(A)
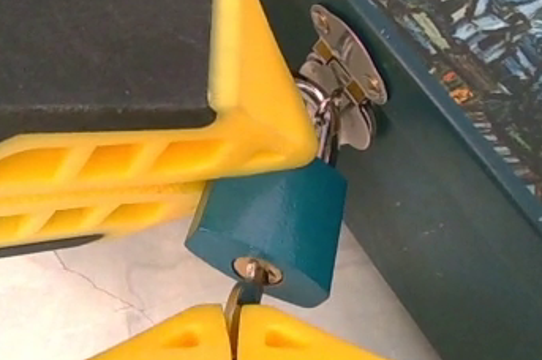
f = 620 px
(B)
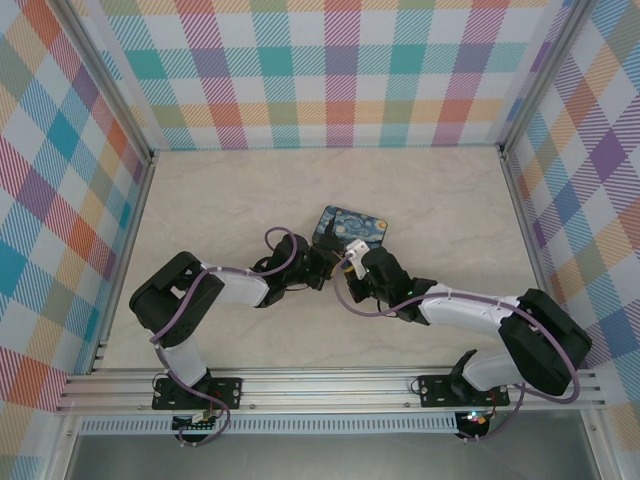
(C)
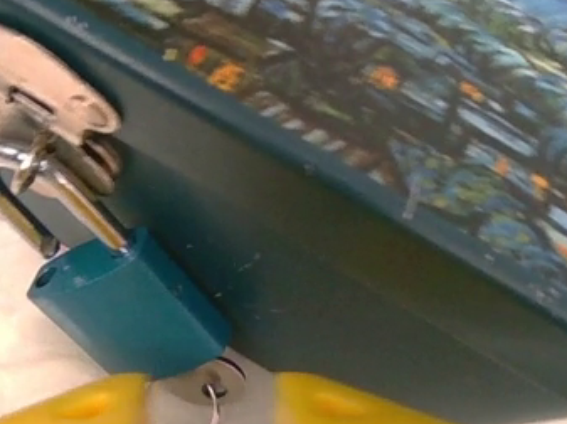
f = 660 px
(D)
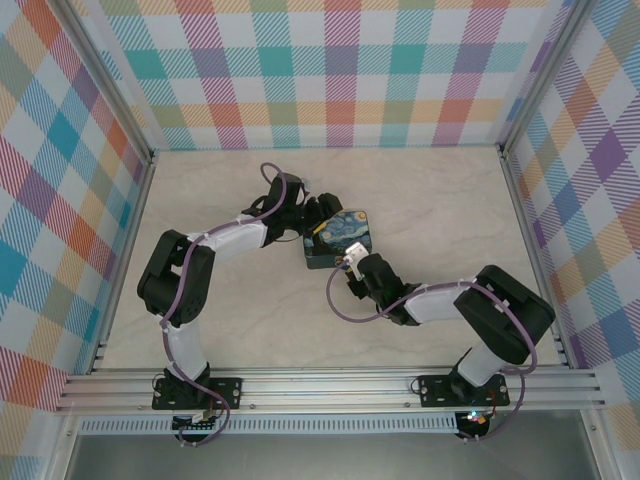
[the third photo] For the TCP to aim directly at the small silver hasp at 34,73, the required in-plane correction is 20 mm left and 49 mm up.
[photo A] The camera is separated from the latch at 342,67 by 122 mm.
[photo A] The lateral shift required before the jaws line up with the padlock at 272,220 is 6 mm right.
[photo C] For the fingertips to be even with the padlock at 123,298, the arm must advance 13 mm.
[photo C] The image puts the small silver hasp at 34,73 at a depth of 73 mm.
